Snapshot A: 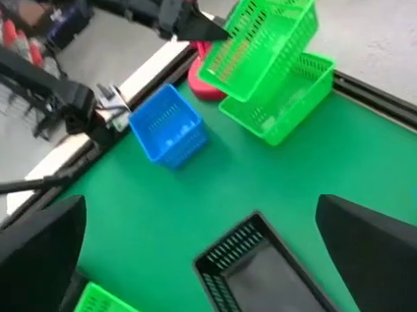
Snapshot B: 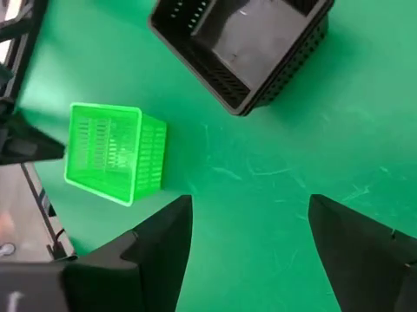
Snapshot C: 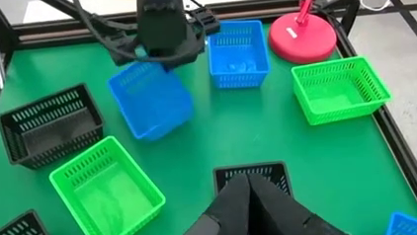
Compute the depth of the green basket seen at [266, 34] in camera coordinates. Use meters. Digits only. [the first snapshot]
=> 0.502
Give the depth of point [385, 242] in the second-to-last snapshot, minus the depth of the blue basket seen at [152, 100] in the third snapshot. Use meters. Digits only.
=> -0.560
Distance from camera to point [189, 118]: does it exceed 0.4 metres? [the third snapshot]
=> yes
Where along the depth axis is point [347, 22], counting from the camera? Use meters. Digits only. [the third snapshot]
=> 0.785
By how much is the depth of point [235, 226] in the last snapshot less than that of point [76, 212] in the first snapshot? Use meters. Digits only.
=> 0.026
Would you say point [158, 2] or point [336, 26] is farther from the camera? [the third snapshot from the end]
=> point [336, 26]
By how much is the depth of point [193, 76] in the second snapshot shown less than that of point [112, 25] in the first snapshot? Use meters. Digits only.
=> 2.846
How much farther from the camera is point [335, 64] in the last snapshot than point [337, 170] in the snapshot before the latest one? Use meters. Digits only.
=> 0.372
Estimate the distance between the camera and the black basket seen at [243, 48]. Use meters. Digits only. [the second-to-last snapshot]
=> 0.290
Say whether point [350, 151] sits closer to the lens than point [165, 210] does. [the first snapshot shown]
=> yes
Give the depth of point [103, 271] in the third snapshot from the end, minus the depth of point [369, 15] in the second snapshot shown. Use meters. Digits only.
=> 0.316
